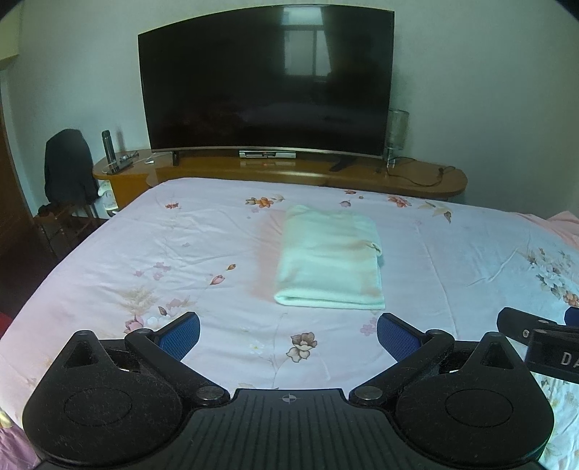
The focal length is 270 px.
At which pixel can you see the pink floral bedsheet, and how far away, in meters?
(180, 253), 0.537 meters

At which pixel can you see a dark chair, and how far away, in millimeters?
(67, 169), 1612 millimeters

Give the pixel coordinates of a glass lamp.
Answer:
[396, 135]

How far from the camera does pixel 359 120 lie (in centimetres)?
105.1

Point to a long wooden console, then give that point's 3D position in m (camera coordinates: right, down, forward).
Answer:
(289, 173), at (-0.002, -0.330, 1.137)

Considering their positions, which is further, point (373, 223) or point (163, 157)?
point (163, 157)

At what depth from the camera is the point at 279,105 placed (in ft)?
3.536

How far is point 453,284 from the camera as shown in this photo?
0.469m

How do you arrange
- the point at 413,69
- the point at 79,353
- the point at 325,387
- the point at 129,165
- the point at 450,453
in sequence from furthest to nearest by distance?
the point at 129,165 > the point at 413,69 > the point at 325,387 > the point at 79,353 > the point at 450,453

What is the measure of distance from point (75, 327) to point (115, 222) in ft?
1.155

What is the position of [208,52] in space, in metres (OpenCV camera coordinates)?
(-0.373, -0.902, 0.948)

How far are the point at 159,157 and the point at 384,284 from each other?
1401 millimetres

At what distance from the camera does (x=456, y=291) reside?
1.490 feet

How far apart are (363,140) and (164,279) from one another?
1007 mm

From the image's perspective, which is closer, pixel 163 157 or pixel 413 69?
pixel 413 69

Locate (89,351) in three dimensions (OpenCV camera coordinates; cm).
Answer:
(-7.1, 3.6, 7.2)

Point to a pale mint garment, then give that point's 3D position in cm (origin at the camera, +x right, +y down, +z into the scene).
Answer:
(329,259), at (7.2, 1.6, 49.3)

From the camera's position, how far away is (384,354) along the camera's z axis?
0.356m

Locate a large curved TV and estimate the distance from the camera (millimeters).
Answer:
(266, 83), 1023 millimeters

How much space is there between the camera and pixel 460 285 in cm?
46.5

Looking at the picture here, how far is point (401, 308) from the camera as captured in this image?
1.398 feet

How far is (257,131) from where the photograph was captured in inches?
46.04

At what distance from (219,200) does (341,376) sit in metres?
0.562
